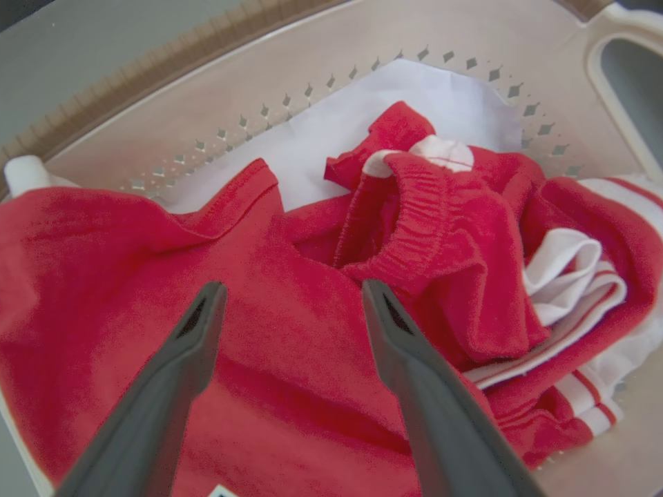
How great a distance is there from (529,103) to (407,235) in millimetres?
116

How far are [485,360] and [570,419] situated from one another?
2.31 inches

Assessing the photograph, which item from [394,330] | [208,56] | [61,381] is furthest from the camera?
[208,56]

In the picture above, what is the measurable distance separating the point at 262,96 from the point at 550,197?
0.141 metres

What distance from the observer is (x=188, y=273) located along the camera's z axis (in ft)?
0.453

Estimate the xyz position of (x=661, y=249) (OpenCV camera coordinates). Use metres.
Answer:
(0.117, 0.000, 0.129)

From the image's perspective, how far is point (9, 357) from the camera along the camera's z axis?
3.92 inches

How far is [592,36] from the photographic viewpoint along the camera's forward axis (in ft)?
0.473

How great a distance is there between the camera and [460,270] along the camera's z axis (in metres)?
0.120

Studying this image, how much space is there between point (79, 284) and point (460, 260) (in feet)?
0.454

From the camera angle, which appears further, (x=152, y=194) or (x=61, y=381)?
(x=152, y=194)

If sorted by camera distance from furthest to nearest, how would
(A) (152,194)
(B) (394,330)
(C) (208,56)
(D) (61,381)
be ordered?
(A) (152,194)
(C) (208,56)
(D) (61,381)
(B) (394,330)

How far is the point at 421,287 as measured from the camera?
124mm

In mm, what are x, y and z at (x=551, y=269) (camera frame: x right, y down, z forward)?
(78, 8, 128)

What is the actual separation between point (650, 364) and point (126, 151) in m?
0.258

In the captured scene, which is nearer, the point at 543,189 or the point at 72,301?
the point at 72,301

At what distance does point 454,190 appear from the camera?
0.415ft

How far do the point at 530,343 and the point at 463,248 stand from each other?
0.045m

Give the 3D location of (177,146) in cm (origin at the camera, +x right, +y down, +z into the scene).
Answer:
(-7.9, -5.2, 16.6)

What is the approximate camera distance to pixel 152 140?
5.97 inches

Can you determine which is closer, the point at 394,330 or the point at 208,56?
the point at 394,330

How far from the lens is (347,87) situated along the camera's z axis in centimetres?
19.5

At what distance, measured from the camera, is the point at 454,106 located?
20.1 centimetres
